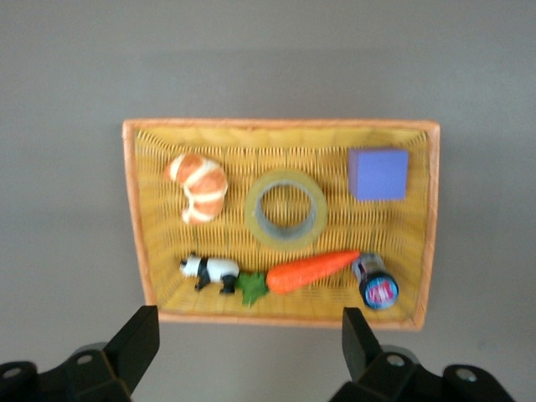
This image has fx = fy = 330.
Should the camera swing right or left to bring the yellow tray at <395, 229> toward the centre of the view?
Right
Which direction should a lid resting on the croissant be shifted in the image to cover the purple block at <377, 171> instead, right or left?
Right
Is the statement that the tape outsizes the yellow tray at <395, 229> in real life untrue?
Yes
Suppose each object is pasted where the other one was. Is the croissant now to the left or right of the tape?
Right
To reach the yellow tray at <395, 229> from the image centre, should the gripper move away from or towards the image's left edge?
Away from
If you traced a finger across the picture starting from its left side, would it hit the purple block at <377, 171> after the tape?
Yes
